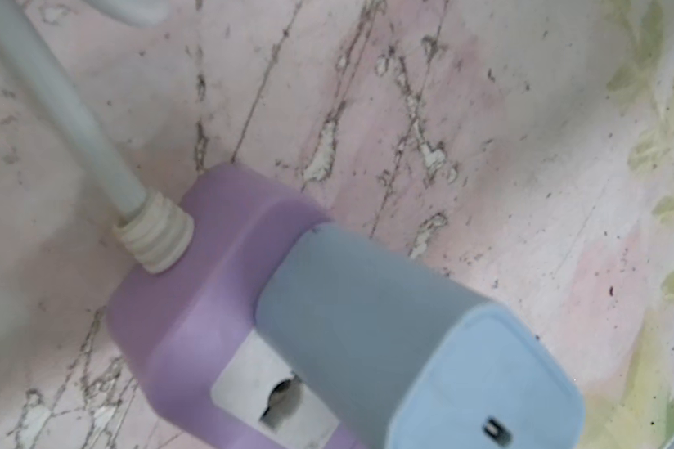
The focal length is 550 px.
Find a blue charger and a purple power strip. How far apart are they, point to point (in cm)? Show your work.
Blue charger: at (426, 365), depth ≈ 8.1 cm
Purple power strip: at (181, 315), depth ≈ 10.2 cm
Offset across the image ≈ 4.0 cm
Depth offset = 10.2 - 8.1 = 2.1 cm
Distance = sqrt(offset across the image^2 + depth offset^2) = sqrt(4.0^2 + 2.1^2) = 4.5 cm
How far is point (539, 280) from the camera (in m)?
0.196
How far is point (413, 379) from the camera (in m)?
0.081
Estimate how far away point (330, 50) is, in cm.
13.5
